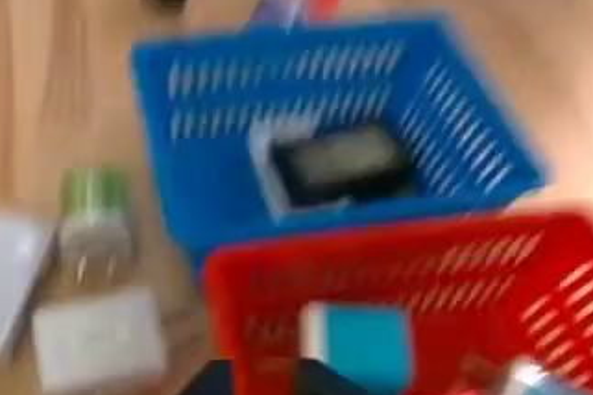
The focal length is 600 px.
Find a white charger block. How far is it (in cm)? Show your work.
Location: (98, 338)
Endpoints: (38, 357), (161, 331)
Size in pixels = √((161 - 38)² + (357 - 331)²) = 126 px
Real size ≈ 4.7 cm
Depth = focal length · real size / size in pixels = 600 · 4.7 / 126 = 22.4 cm
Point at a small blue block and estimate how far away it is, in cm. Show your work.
Location: (357, 336)
Endpoints: (301, 347), (414, 354)
Size in pixels = √((414 - 301)² + (354 - 347)²) = 113 px
Real size ≈ 4.0 cm
Depth = focal length · real size / size in pixels = 600 · 4.0 / 113 = 21.2 cm
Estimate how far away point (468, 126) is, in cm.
27.4
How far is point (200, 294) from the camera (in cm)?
26.6
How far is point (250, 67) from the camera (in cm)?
28.6
